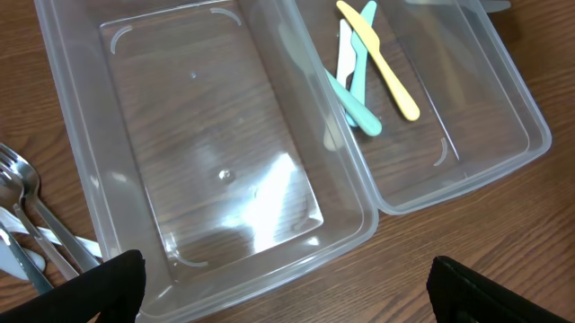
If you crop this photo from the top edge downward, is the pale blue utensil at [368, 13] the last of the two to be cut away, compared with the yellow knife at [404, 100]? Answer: No.
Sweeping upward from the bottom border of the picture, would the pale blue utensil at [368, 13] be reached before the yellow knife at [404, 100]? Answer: No.
